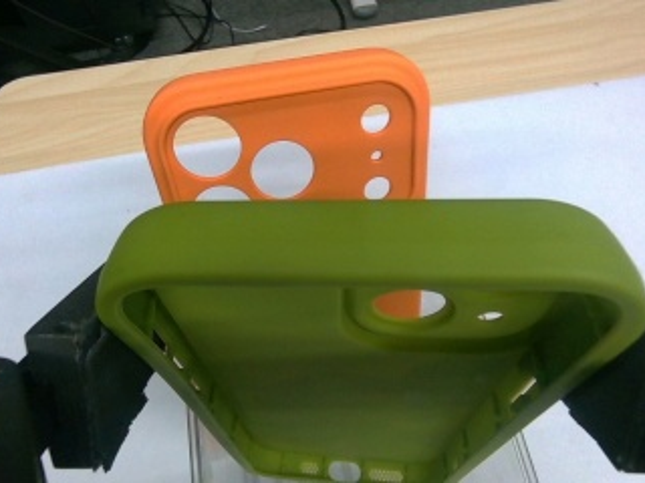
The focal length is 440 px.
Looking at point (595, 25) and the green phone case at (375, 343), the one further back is point (595, 25).
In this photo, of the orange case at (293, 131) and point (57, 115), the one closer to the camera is the orange case at (293, 131).
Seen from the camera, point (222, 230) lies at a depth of 0.062 metres.
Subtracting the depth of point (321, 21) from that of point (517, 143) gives -0.942 metres.
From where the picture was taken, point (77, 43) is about 1.062 metres away.
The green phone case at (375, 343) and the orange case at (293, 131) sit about 0.056 metres from each other.
